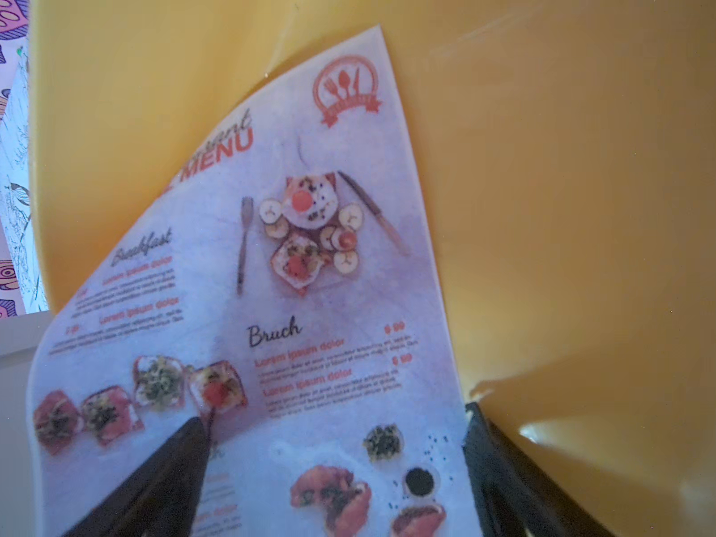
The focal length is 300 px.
(1) More than 20 cm between the camera and the surface at (538, 410)?
Solution: no
(2) Given 4 cm, is the surface at (650, 260) nearer the camera than that?
Solution: no
(3) How far from the camera would you say the surface at (32, 22) is?
Solution: 7.2 cm
(4) the depth at the surface at (215, 234)?
Solution: 9.0 cm
(5) What's the camera's distance to the surface at (524, 135)?
Solution: 8.0 cm
(6) How much distance separates the camera from the surface at (398, 53)?
Solution: 9.0 cm
